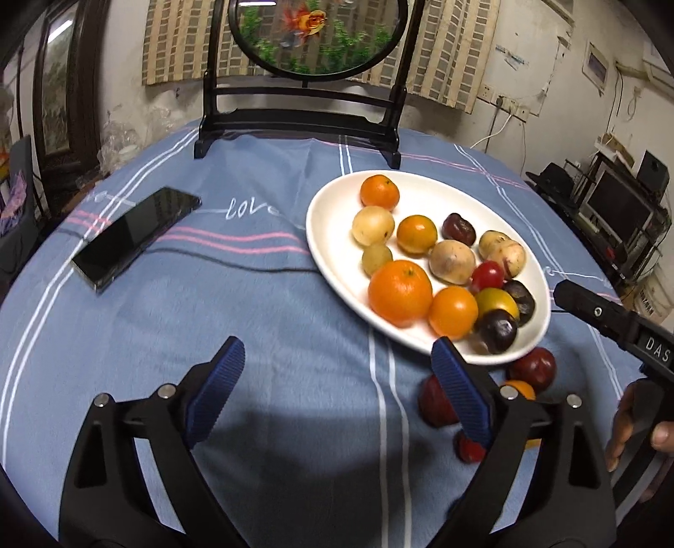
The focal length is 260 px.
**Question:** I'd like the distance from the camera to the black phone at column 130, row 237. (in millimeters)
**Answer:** The camera is 192 millimeters from the black phone at column 130, row 237.

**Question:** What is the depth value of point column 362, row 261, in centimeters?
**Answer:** Close to 20.9 centimeters.

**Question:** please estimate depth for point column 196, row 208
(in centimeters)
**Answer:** Its depth is about 24.7 centimeters.

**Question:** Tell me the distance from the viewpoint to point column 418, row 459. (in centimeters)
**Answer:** It's about 11.6 centimeters away.

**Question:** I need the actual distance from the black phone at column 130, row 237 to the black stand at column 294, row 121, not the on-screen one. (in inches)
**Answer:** My estimate is 13.4 inches.

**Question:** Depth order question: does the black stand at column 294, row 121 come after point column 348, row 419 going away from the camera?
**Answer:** yep

